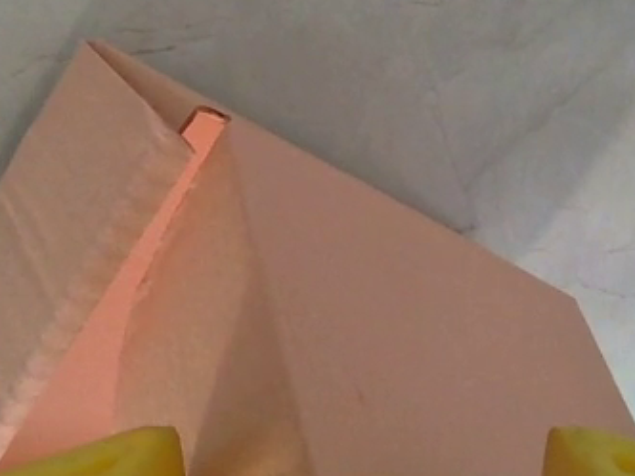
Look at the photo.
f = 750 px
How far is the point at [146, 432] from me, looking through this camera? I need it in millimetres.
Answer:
89 mm
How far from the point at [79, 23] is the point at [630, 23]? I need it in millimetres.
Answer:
178 mm
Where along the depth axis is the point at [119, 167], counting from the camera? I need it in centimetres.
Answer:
11.5 cm
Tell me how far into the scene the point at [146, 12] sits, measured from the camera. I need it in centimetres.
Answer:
14.7 cm
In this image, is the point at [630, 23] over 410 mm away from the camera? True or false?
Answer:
false
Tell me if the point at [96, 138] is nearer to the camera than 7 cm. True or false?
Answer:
false
